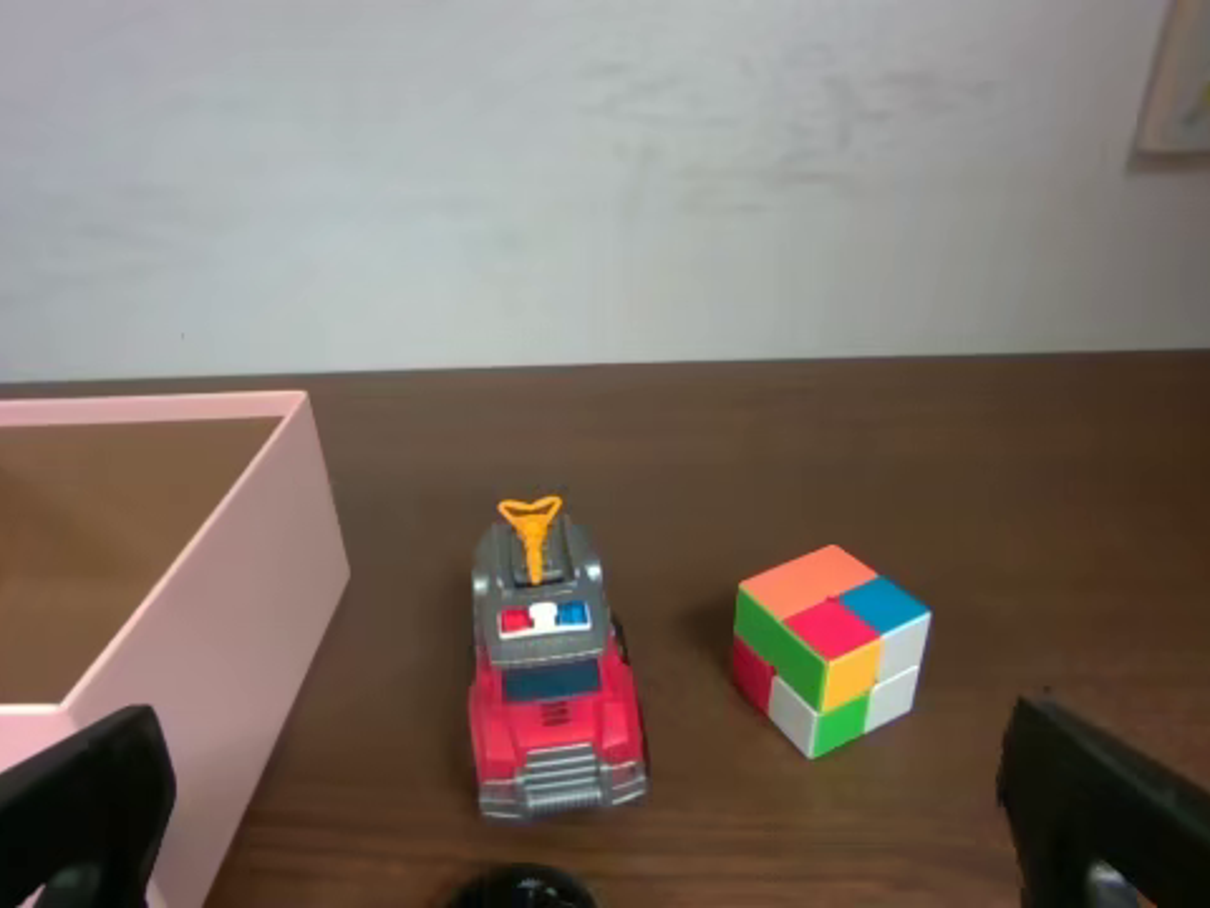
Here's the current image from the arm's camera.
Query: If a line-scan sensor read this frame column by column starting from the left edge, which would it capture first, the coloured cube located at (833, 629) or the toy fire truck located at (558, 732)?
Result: The toy fire truck.
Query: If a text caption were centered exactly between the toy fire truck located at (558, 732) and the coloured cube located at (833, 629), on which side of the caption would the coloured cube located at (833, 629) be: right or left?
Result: Right.
